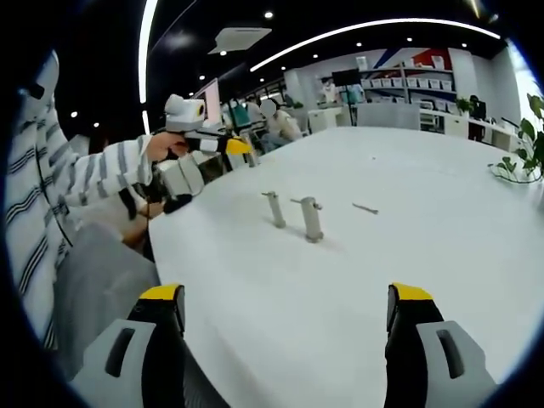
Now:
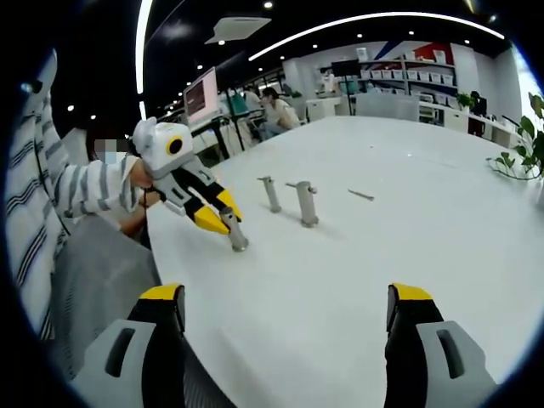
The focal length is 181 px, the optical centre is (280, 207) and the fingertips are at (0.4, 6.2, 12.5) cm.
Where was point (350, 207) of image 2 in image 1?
[355, 221]
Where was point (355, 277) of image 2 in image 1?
[359, 291]
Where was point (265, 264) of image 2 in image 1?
[269, 278]
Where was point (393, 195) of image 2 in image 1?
[396, 205]
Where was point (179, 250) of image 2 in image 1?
[182, 260]
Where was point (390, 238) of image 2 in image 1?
[394, 251]
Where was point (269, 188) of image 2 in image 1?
[273, 203]
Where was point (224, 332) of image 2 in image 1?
[227, 342]
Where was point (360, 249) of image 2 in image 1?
[365, 263]
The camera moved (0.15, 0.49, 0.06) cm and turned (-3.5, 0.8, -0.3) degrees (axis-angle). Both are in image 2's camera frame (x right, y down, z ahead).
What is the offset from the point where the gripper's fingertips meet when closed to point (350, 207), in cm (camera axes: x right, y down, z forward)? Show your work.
In image 1: (355, 221)
Lens distortion: small
With the camera's turn undone = (355, 221) rotated by (3.5, -0.8, 0.3) degrees = (352, 210)
Disparity in y = 210 − 207 = 3 px, too small to triangulate
Depth ≈ 26.7 cm
Right of the camera ≈ 10.9 cm
Down from the camera ≈ 0.0 cm
From the fingertips = (right, down, depth) − fingertips = (10.9, 0.0, 26.7) − (0.4, 6.2, 12.5) = (10.5, -6.2, 14.2) cm
Between the fingers? no
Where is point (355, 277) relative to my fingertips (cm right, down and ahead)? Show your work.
In image 1: (359, 291)
Lens distortion: too large to triangulate
Depth ≈ 17.1 cm
Right of the camera ≈ 8.0 cm
Down from the camera ≈ 7.4 cm
From the fingertips = (right, down, depth) − fingertips = (8.0, 7.4, 17.1) − (0.4, 6.2, 12.5) = (7.6, 1.2, 4.6) cm
Between the fingers? no
